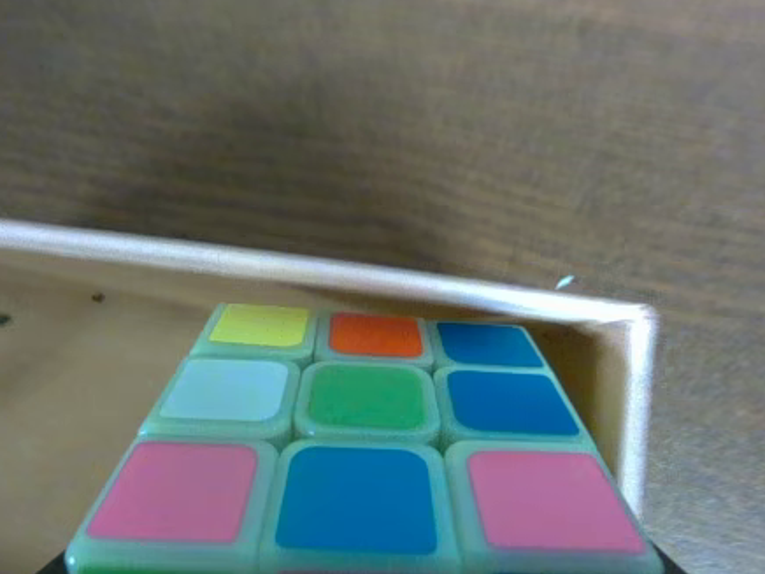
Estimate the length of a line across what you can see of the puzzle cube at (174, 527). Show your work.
Physical span: about 1.9 cm
Edges: (82, 523), (259, 531)
Span in the image = sqrt((259 - 82)^2 + (531 - 523)^2) = 177 px
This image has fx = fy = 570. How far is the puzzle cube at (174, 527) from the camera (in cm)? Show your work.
Depth = focal length * physical span / span in the image = 570 * 1.9 / 177 = 6.1 cm
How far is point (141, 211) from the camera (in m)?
0.207
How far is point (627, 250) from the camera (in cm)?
19.4
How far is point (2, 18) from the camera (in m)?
0.227
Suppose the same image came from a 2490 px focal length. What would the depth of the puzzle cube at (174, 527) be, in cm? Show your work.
Depth = focal length * physical span / span in the image = 2490 * 1.9 / 177 = 26.7 cm
